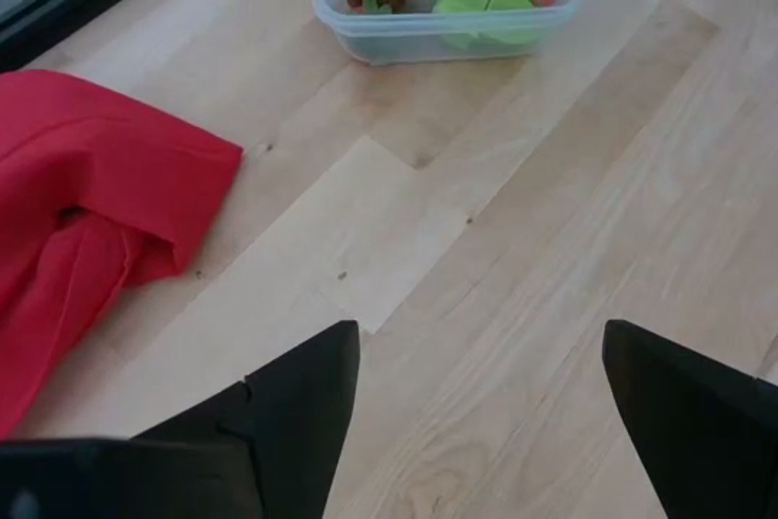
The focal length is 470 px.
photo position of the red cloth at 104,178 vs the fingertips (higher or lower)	Higher.
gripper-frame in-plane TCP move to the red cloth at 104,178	Left by 18.4 centimeters / up by 1.6 centimeters.
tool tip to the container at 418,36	25.0 centimeters.
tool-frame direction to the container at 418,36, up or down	Up.
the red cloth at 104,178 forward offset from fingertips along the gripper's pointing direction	14.1 centimeters.
